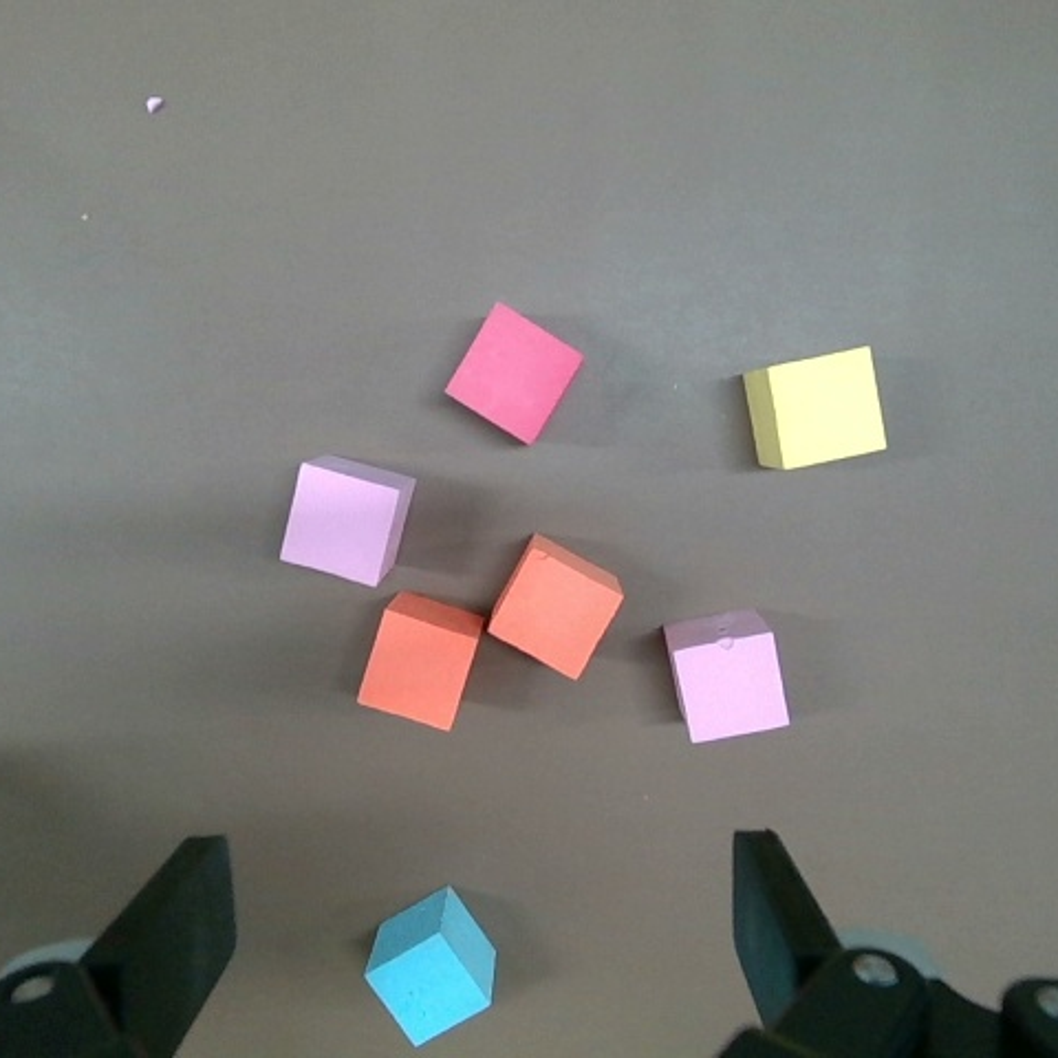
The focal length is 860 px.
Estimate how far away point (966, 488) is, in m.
0.541
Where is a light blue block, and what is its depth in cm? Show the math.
Location: (430, 966)
Endpoints: (380, 1002), (483, 934)
Size in pixels = sqrt((483 - 380)**2 + (1002 - 934)**2) = 123 px
Real size ~ 7.8 cm
Depth = focal length * real size / size in pixels = 860 * 7.8 / 123 = 54.5 cm
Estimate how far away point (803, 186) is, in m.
0.517
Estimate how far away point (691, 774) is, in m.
0.576
